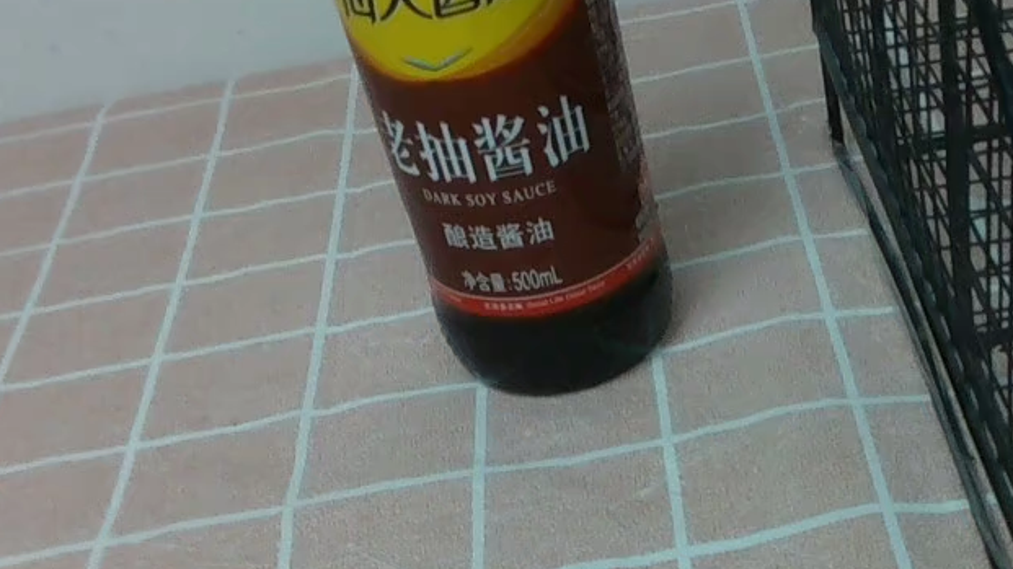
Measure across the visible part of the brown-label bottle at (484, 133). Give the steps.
Real size ~ 5.8 cm
Edge pixels: (388, 154), (632, 103)
Size in pixels = sqrt((632 - 388)**2 + (154 - 103)**2) = 249 px
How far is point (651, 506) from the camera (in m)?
0.35
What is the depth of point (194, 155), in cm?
52.1
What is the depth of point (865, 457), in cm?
35.0
